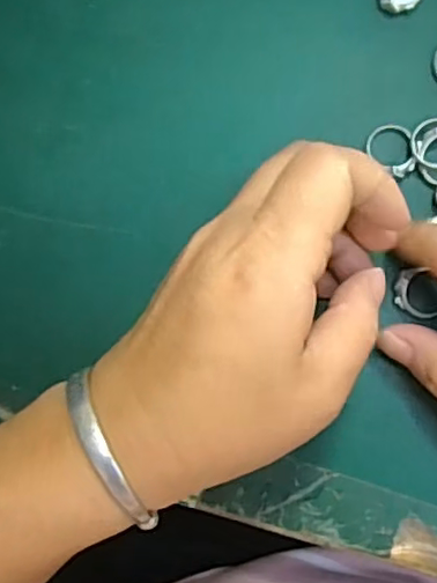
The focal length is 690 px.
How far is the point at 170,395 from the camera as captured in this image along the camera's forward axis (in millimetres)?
195

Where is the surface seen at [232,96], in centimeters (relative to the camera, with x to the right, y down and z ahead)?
(0.7, -7.7, 28.0)

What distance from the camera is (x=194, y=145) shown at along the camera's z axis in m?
0.278

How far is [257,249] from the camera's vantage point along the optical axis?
193 mm

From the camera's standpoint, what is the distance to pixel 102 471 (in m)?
0.200

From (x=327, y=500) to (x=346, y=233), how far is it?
10.1 centimetres

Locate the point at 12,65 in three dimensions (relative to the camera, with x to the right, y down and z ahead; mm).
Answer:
(-81, -89, 286)

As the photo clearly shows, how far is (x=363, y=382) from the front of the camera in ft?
0.855

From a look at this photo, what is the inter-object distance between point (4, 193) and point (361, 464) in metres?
0.174

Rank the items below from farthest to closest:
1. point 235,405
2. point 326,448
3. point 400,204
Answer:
point 326,448, point 400,204, point 235,405

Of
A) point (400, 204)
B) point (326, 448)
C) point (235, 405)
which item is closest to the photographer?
point (235, 405)

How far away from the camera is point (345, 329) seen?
214mm

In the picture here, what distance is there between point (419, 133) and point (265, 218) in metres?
0.103

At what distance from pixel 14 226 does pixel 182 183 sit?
0.067 m

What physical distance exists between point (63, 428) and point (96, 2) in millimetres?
175

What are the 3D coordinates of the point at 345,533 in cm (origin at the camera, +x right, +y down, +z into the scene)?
(4.8, 9.2, 25.5)

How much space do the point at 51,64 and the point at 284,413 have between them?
17.5cm

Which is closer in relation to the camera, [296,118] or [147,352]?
[147,352]

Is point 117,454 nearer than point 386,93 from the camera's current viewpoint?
Yes

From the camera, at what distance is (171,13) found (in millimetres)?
283

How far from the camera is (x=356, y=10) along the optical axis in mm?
279

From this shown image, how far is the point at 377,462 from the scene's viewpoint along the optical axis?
258 millimetres

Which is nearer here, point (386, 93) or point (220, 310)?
point (220, 310)
